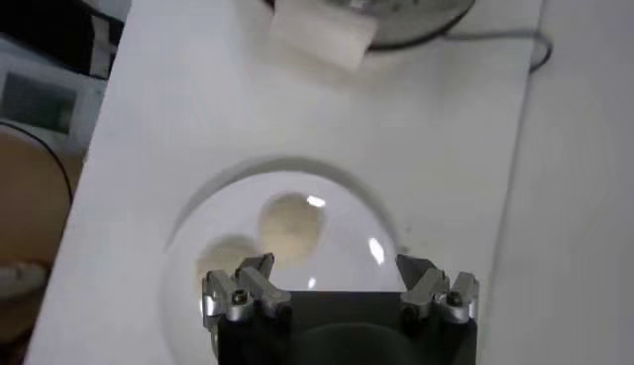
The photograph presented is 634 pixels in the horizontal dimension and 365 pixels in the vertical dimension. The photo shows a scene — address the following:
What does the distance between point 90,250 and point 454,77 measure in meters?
0.534

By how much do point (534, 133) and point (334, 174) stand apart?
1.033 feet

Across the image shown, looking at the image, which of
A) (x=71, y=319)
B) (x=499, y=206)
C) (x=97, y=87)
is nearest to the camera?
(x=71, y=319)

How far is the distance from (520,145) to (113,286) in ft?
1.934

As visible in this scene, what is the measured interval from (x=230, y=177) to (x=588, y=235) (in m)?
0.541

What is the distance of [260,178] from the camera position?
1.298 feet

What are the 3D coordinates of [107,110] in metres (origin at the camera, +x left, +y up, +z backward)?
(0.264, 0.091, -0.399)

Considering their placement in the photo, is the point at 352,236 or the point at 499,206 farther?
the point at 499,206

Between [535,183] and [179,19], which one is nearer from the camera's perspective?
[179,19]

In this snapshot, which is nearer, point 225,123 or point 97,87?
point 225,123

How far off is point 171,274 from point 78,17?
2.502 ft

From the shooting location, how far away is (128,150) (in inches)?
15.75

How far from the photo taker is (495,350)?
47.5cm

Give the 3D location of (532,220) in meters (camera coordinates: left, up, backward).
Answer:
(-0.317, -0.055, -0.482)

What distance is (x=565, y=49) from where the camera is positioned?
0.493m

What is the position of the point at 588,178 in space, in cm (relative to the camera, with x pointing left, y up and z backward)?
(-41.4, 0.9, -49.5)

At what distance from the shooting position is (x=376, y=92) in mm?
451

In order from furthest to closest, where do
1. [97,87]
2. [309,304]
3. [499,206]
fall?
[97,87] > [499,206] > [309,304]

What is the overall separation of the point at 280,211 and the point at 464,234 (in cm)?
26.7

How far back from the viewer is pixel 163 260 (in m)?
0.403

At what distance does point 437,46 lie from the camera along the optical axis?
467 millimetres

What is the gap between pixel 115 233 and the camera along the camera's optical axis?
0.395m

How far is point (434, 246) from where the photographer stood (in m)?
0.461
